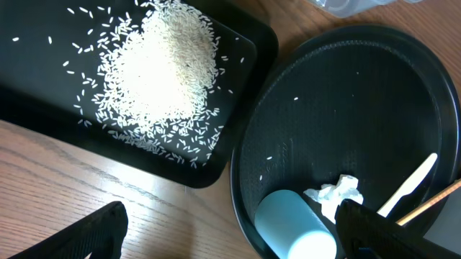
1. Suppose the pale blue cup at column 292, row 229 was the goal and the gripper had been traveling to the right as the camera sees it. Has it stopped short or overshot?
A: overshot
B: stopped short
B
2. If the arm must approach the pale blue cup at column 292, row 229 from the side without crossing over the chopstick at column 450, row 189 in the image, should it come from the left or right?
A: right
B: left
B
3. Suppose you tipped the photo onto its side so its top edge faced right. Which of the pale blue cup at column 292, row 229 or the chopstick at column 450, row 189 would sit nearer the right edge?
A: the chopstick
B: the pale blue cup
A
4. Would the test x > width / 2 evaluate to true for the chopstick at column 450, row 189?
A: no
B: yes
B
